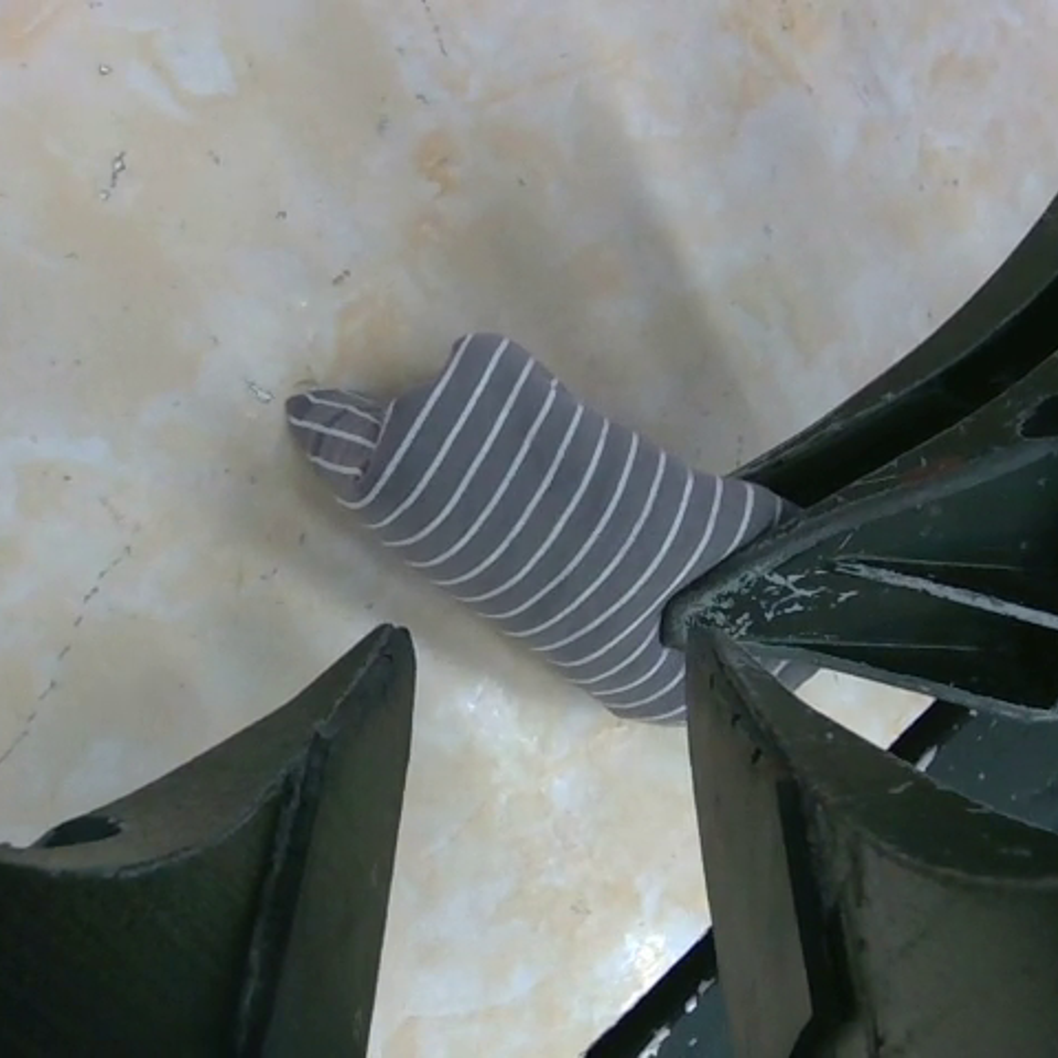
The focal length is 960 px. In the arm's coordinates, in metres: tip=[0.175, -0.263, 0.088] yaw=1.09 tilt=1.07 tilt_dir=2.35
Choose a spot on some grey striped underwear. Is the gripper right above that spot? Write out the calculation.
Grey striped underwear: at (541, 512)
Going straight down, the gripper lands at: (382, 648)
Offset right in the image ~ 0.012 m
Offset up in the image ~ 0.025 m
Image right, in the arm's axes = (cos(yaw), sin(yaw)) = (cos(1.09), sin(1.09)) = (0.462, 0.887)
Image up, in the arm's axes = (-sin(yaw), cos(yaw)) = (-0.887, 0.462)
Move = offset right * image right + offset up * image up = 0.012 * (0.462, 0.887) + 0.025 * (-0.887, 0.462) = (-0.017, 0.022) m
Target = tip + move = (0.175, -0.263) + (-0.017, 0.022) = (0.158, -0.241) m
Length of the move = sqrt((-0.017)**2 + 0.022**2) = 0.028 m
Lined up (within 0.02 m)? 0.028 >= 0.02, so no
